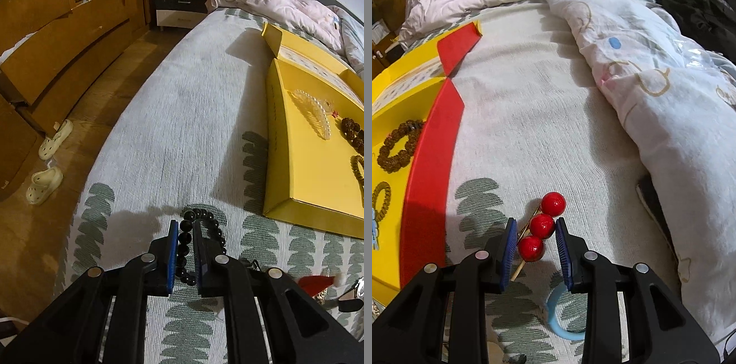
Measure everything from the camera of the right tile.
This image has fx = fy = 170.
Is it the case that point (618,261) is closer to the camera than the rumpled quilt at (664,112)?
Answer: No
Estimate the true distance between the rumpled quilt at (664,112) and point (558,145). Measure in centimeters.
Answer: 10.7
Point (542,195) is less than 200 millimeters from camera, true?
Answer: Yes
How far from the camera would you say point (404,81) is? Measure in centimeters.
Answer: 20.9
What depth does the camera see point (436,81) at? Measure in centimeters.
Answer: 15.6
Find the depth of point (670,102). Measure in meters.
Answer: 0.110
